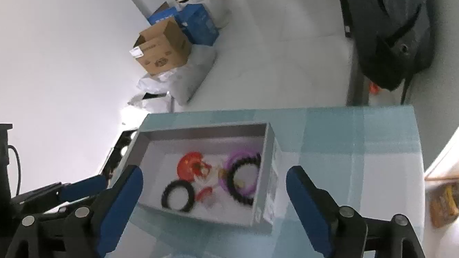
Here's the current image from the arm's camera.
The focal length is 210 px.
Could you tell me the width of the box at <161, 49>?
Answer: about 291 mm
